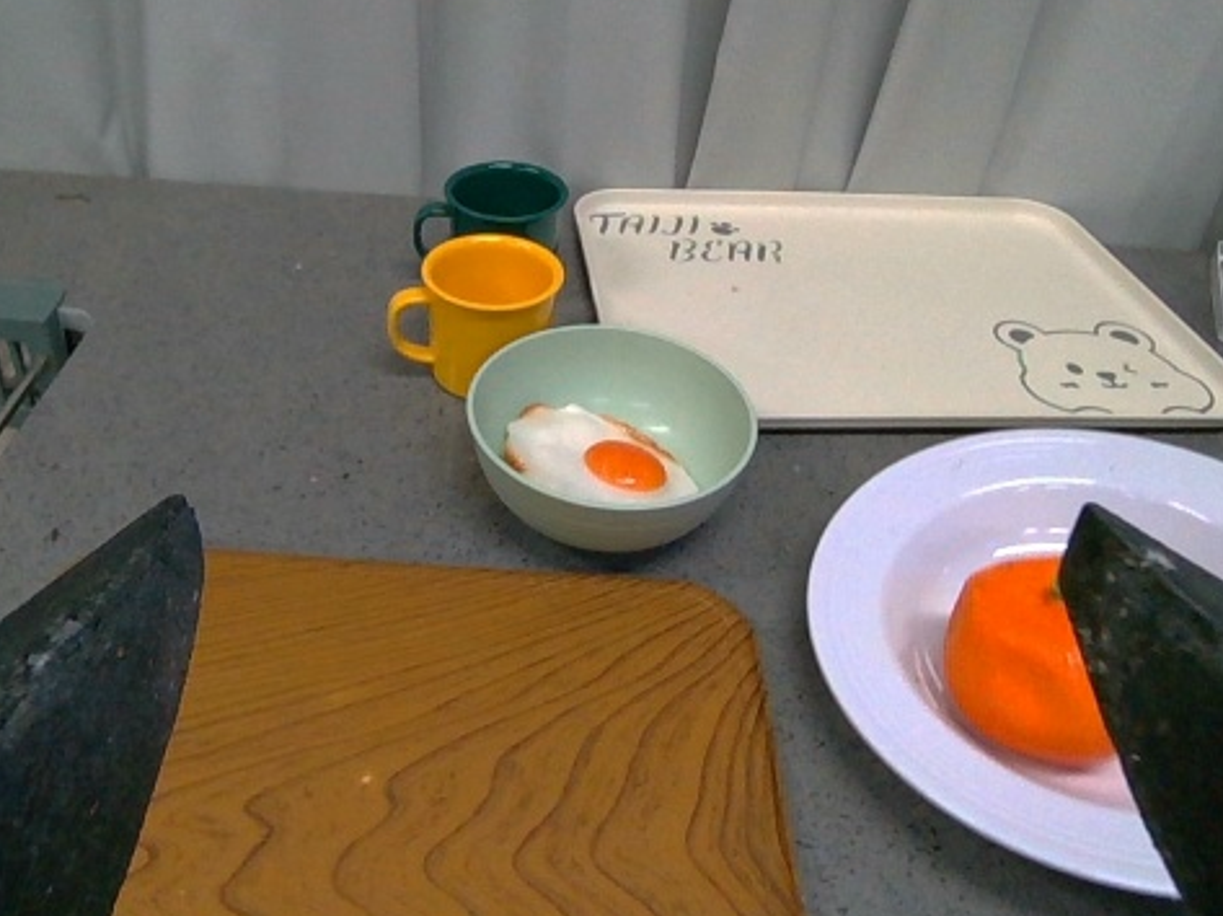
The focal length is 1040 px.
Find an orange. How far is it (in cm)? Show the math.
Position in the image: (1004, 679)
Endpoints: (987, 568), (1041, 760)
Size in the image = √((1041 − 987)² + (760 − 568)²) = 199 px
True size ≈ 7.1 cm
Distance = focal length × true size / size in the image = 1040 × 7.1 / 199 = 37.1 cm
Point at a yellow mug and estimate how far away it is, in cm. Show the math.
Position in the image: (487, 291)
Endpoints: (428, 363), (528, 241)
Size in the image = √((528 − 428)² + (363 − 241)²) = 158 px
True size ≈ 8.9 cm
Distance = focal length × true size / size in the image = 1040 × 8.9 / 158 = 58.6 cm
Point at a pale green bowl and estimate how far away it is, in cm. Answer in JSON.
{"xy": [647, 381], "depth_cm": 53.5}
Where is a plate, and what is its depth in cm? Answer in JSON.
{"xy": [970, 500], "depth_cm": 49.2}
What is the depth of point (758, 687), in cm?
41.2
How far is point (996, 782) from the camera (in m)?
0.367
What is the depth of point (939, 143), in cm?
75.2
